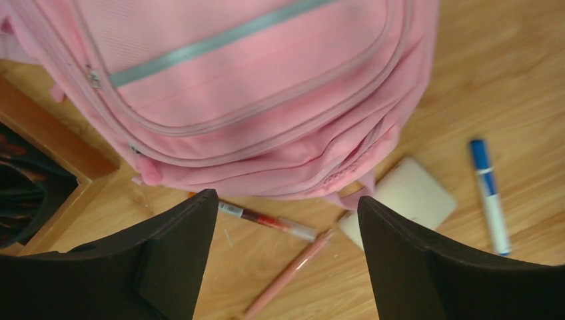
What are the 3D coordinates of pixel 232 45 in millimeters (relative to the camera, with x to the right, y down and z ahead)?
(-40, -87, 212)

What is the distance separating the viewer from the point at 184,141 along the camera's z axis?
22.2cm

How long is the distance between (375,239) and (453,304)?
56 mm

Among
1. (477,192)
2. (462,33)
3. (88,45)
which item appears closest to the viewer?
(88,45)

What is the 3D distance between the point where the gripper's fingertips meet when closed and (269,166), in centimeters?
8.7

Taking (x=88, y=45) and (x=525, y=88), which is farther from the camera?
(x=525, y=88)

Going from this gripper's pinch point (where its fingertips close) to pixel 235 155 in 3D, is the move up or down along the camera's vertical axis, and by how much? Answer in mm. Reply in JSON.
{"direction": "up", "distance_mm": 24}

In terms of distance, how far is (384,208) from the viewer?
0.393ft

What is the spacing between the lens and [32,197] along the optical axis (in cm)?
23.3

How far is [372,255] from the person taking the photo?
0.398ft

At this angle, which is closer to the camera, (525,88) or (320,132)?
(320,132)

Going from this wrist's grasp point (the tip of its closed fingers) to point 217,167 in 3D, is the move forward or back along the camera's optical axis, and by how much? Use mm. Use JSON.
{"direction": "forward", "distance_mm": 86}

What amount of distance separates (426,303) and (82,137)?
323 mm

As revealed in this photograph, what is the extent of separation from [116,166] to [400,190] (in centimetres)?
29.1

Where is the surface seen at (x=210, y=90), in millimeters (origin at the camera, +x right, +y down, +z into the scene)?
(-56, -53, 211)

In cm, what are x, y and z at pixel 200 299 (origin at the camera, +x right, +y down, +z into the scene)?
(-9.9, 15.6, 32.7)

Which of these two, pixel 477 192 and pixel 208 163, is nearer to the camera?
pixel 208 163

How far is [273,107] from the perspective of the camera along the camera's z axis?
0.727 feet

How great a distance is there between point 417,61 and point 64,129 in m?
0.33

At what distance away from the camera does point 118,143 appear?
0.748 feet

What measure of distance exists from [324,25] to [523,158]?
0.28 metres

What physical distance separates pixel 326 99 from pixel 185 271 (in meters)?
0.17

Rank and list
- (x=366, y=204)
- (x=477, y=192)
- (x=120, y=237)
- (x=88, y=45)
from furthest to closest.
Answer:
(x=477, y=192)
(x=88, y=45)
(x=366, y=204)
(x=120, y=237)

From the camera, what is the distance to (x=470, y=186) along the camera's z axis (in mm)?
325

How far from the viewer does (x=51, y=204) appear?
0.768 ft

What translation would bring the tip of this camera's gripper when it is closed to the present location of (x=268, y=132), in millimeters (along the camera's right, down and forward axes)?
(-15, -43, 82)

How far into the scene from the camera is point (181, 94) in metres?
0.21
